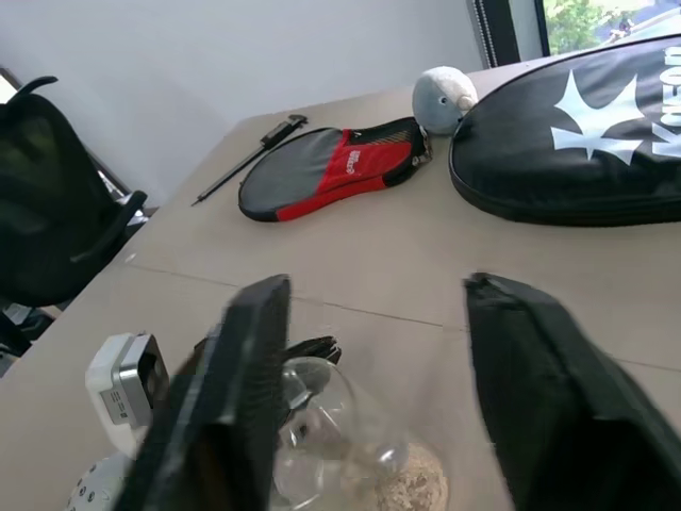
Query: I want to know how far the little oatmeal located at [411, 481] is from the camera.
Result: ~237 millimetres
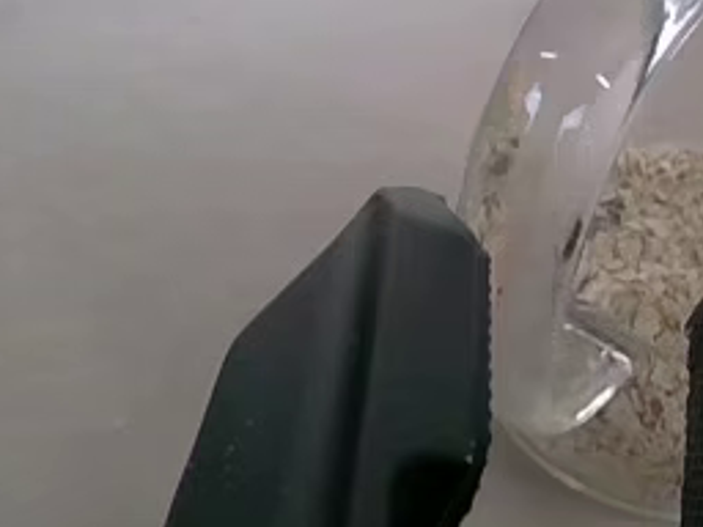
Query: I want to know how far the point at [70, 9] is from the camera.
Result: ~269 millimetres
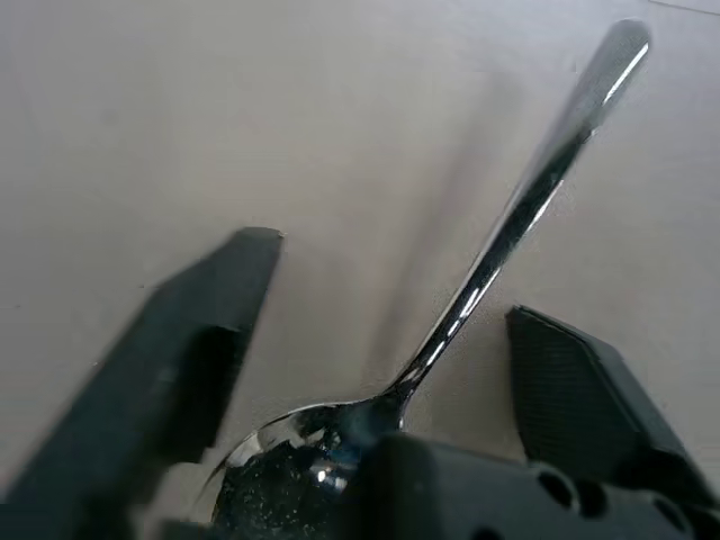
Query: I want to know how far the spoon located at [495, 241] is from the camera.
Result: ~102 millimetres
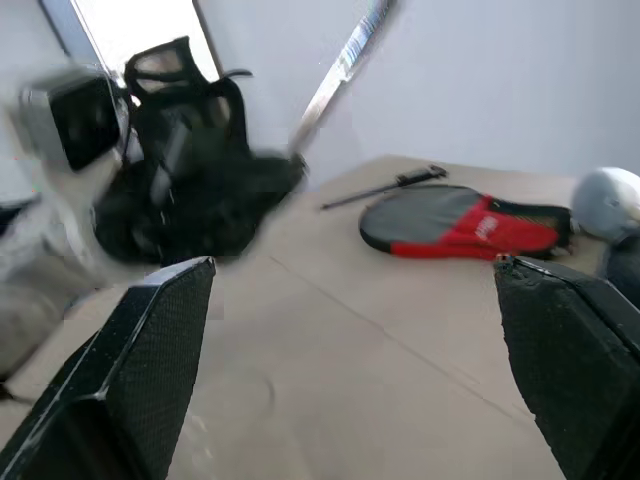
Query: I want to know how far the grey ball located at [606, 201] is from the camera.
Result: ~390 millimetres
